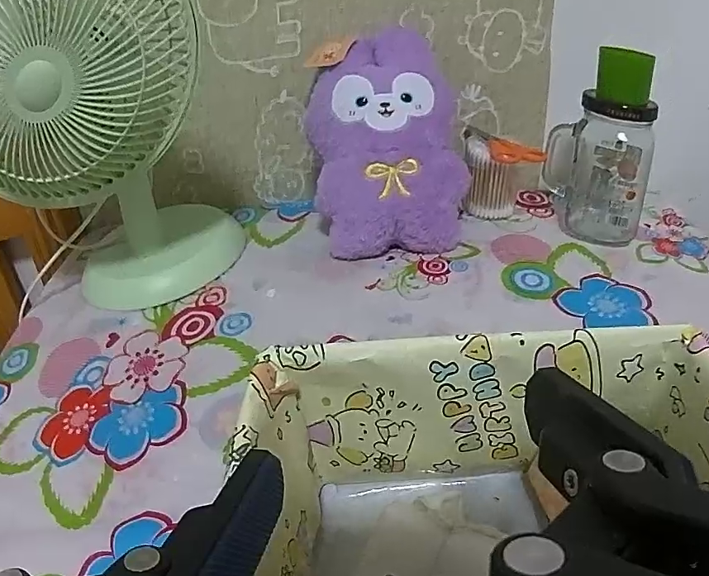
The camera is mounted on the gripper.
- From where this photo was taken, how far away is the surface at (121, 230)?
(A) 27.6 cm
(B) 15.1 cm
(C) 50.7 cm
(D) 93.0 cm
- C
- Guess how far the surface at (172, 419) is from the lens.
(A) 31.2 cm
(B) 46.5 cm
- A
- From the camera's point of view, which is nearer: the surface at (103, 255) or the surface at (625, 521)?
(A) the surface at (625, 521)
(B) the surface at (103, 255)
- A
